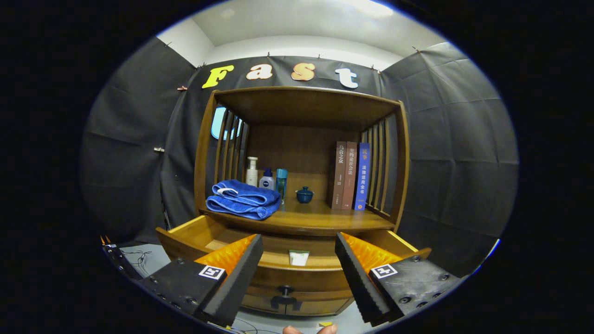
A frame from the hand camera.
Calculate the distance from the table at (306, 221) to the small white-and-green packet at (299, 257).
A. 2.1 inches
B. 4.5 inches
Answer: B. 4.5 inches
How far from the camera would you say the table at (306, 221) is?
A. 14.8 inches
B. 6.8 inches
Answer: A. 14.8 inches
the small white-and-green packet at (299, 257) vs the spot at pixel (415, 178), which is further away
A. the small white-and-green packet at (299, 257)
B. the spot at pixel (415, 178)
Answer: B. the spot at pixel (415, 178)
